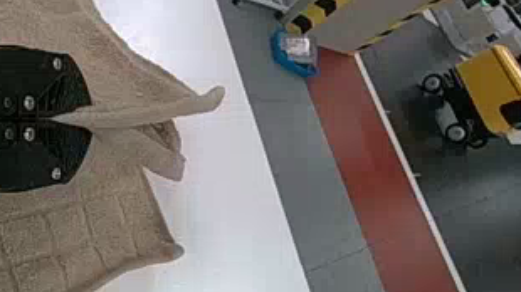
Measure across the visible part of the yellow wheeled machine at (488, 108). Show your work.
True size ≈ 72.8 cm
Edge pixels: (468, 60), (500, 135)
Size in pixels = sqrt((500 - 468)^2 + (135 - 60)^2) = 82 px
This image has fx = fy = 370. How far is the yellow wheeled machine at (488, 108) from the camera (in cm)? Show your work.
Depth = focal length * true size / size in pixels = 370 * 72.8 / 82 = 328.5 cm
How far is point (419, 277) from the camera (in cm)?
206.2
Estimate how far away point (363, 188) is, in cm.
212.1
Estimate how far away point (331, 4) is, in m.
2.178
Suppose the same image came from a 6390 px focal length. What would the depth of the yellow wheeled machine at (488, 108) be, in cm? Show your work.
Depth = focal length * true size / size in pixels = 6390 * 72.8 / 82 = 5673.1 cm
